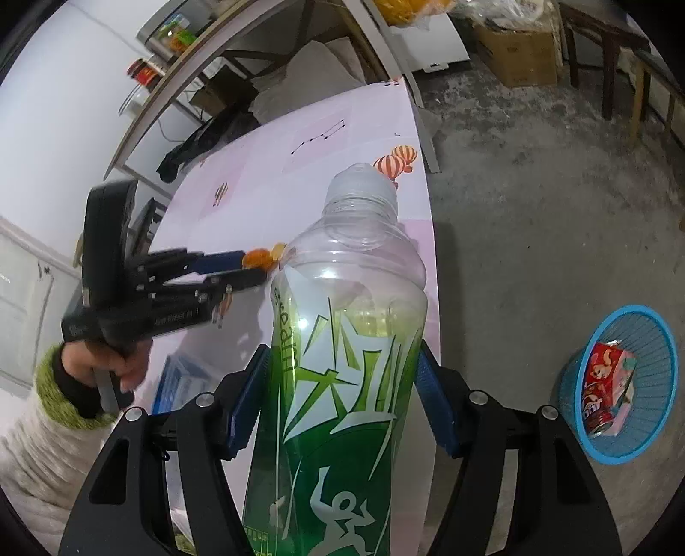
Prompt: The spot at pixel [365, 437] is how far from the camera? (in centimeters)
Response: The spot at pixel [365, 437] sits about 7.8 centimeters away.

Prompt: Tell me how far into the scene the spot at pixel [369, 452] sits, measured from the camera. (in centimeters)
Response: Close to 7.7 centimeters.

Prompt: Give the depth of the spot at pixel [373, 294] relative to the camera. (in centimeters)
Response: 9.1 centimeters or so.

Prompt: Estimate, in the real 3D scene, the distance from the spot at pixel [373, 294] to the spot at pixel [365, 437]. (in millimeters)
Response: About 50 millimeters apart.

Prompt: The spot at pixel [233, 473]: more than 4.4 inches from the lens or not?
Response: Yep

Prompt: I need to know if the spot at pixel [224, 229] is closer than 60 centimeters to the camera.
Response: Yep

